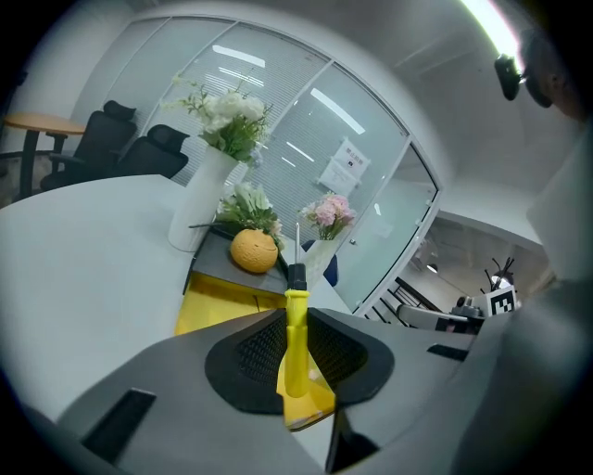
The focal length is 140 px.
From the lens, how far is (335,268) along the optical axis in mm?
1072

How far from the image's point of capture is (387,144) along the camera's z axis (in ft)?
3.59

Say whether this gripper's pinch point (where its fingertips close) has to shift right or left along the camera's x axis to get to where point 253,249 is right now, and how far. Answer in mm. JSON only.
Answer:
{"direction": "left", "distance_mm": 84}

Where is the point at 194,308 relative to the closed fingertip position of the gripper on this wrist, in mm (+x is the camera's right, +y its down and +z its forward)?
(-168, 56, 69)

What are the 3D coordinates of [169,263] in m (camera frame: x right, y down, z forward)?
(-0.250, 0.049, 0.219)

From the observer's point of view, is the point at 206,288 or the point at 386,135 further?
the point at 386,135

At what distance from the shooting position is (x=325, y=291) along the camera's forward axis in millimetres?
533

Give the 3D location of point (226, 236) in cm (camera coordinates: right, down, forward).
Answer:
(-16.5, -0.8, 31.6)

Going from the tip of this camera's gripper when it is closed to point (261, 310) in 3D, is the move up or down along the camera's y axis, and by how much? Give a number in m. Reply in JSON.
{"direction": "down", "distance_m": 0.091}

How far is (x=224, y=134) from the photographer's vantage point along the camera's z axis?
0.648 feet

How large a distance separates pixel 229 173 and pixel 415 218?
2260mm

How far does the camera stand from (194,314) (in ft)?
0.56

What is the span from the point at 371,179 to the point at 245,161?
51.67 inches

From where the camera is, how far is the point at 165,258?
8.76 inches

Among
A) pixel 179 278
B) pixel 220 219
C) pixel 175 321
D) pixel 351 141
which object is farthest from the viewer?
pixel 351 141

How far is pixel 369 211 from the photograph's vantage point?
1.30 meters

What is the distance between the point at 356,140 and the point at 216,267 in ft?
4.69

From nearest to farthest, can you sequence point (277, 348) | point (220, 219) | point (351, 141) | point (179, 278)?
point (277, 348) < point (179, 278) < point (220, 219) < point (351, 141)

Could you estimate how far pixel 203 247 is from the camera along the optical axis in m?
0.24

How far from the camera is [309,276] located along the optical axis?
343 millimetres

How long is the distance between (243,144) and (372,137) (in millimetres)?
1416

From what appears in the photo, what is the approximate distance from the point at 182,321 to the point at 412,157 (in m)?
2.24

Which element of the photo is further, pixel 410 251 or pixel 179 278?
pixel 410 251

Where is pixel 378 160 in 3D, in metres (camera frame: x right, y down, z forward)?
(0.808, -0.773, 1.137)

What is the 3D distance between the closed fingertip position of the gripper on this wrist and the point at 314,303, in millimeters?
338

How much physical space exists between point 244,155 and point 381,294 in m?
2.07

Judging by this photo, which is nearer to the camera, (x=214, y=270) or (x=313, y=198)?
(x=214, y=270)
